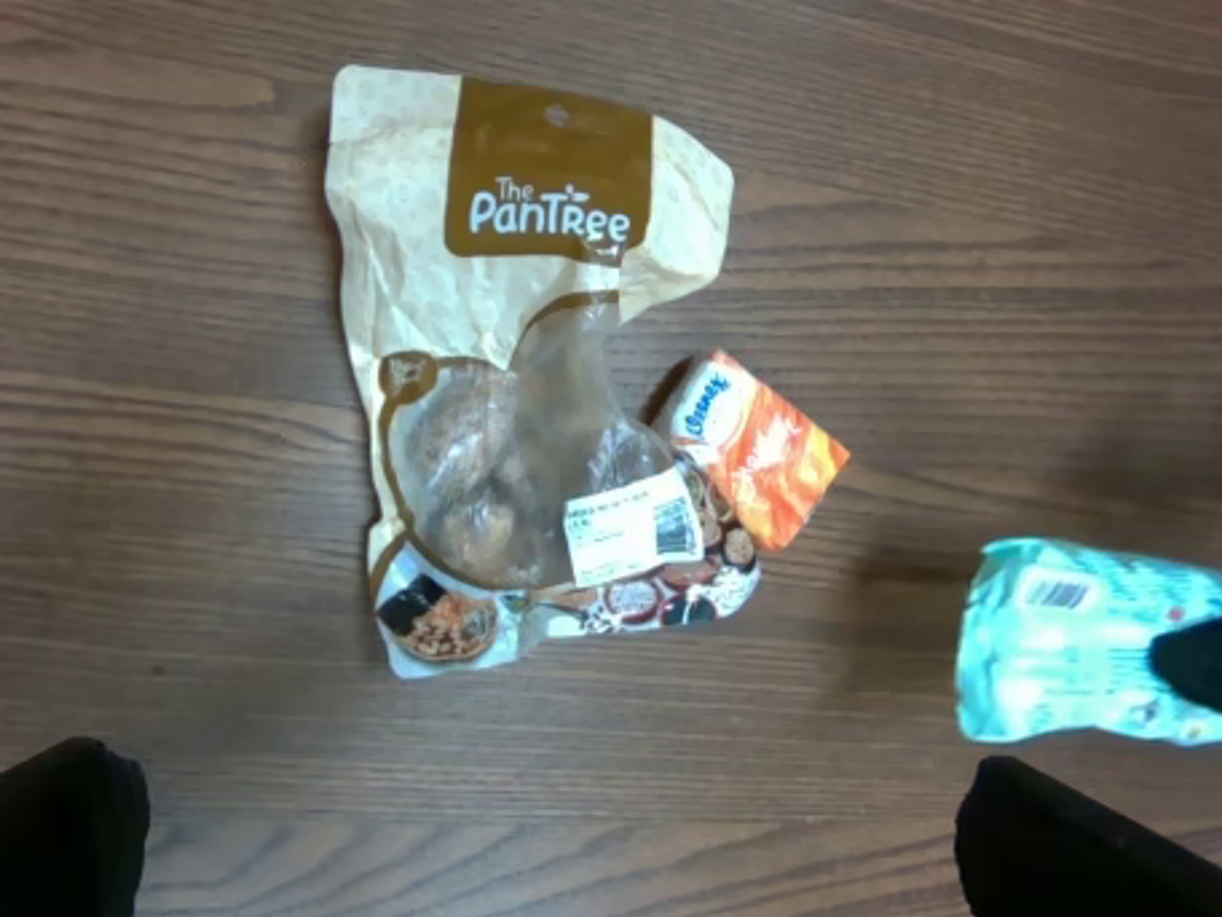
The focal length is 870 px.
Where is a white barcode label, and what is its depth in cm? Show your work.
Location: (631, 526)
Opposite edges: (568, 543), (693, 512)
Apparent size = √((693 − 568)² + (543 − 512)²) = 129 px
True size ≈ 4.6 cm
Depth = focal length × true size ÷ apparent size = 870 × 4.6 ÷ 129 = 31.0 cm
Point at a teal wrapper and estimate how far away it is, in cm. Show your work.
Location: (1070, 604)
Opposite edges: (1104, 726), (1106, 552)
Apparent size = √((1106 − 1104)² + (726 − 552)²) = 174 px
True size ≈ 6.5 cm
Depth = focal length × true size ÷ apparent size = 870 × 6.5 ÷ 174 = 32.5 cm
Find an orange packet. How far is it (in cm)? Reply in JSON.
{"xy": [767, 457], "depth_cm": 35.0}
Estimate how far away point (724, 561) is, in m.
0.327
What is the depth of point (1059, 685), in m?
0.309
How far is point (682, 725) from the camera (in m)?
0.371
